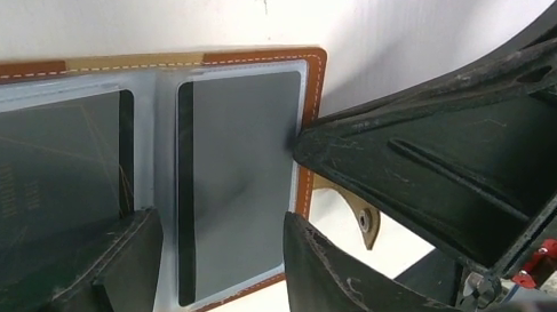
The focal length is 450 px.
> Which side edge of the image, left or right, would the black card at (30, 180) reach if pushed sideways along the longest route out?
right
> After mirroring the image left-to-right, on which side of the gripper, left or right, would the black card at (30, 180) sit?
right
